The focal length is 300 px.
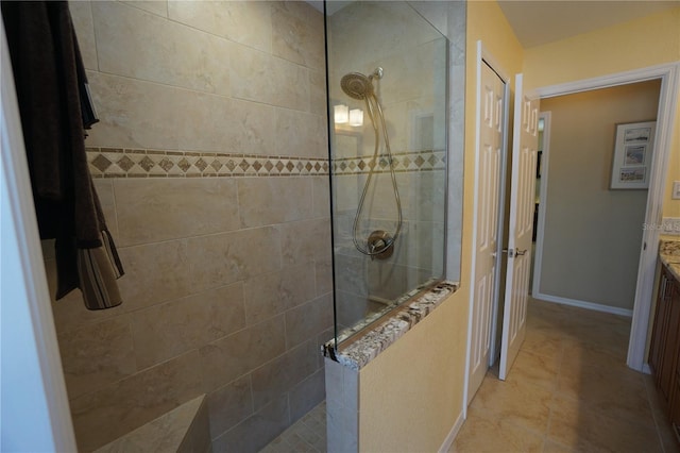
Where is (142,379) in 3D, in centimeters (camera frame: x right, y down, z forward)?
(-84, 65, 129)

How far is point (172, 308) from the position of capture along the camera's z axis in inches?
53.5

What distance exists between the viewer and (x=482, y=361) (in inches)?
84.4

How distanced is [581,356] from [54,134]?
3329 millimetres

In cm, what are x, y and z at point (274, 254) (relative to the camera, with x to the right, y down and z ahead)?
(-38, 16, 177)

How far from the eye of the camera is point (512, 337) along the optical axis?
7.41 feet

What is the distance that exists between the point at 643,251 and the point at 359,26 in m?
2.44

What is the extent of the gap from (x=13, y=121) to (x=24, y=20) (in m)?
0.24

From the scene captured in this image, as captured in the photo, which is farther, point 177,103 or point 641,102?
point 641,102

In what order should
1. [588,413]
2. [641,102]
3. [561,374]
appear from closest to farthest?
[588,413]
[561,374]
[641,102]

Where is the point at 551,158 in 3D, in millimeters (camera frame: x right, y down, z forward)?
(2299, -732, 3289)

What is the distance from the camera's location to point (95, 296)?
738 mm

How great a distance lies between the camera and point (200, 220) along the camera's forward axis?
142 cm

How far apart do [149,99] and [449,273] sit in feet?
5.30

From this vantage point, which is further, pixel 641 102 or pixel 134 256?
pixel 641 102

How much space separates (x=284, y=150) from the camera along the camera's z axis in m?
1.78

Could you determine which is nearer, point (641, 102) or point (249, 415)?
point (249, 415)

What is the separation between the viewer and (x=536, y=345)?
261cm

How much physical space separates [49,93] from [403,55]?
1.59m

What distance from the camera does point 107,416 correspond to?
1214 mm

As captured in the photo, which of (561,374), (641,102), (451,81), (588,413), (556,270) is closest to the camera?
(451,81)

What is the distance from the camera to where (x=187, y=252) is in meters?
1.39

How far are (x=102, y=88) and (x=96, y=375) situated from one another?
109cm
